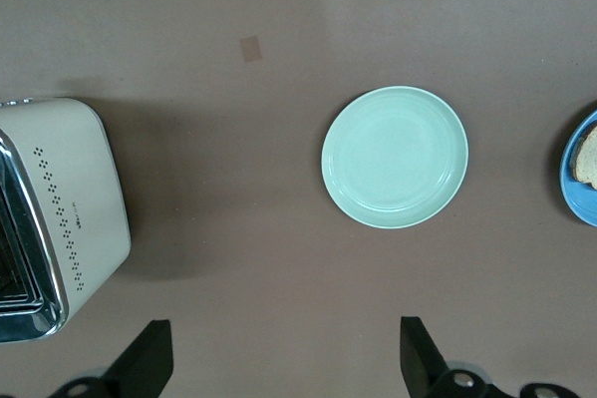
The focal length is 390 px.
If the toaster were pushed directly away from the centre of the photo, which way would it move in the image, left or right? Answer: left
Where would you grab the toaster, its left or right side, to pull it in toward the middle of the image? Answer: right
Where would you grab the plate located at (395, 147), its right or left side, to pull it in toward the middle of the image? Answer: left
